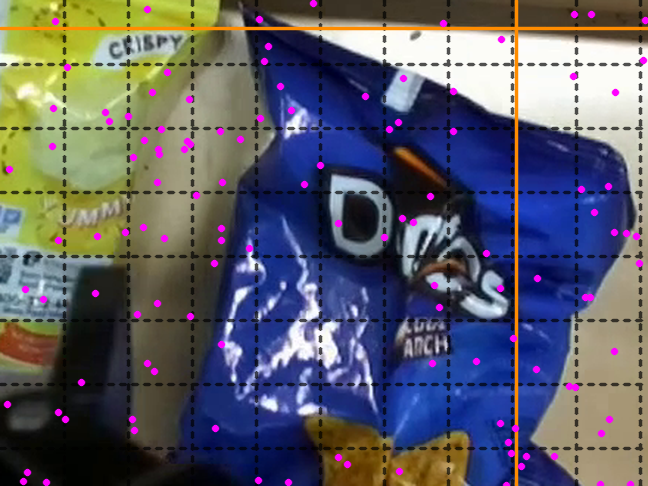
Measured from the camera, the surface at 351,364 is 258 mm away.
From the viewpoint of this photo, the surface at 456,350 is 261 mm away.
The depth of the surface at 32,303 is 265 mm.
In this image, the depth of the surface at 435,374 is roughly 260 mm.
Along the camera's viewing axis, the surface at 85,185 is 260 mm out.
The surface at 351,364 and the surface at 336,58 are 74 mm apart.
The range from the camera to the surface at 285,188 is 260 mm.
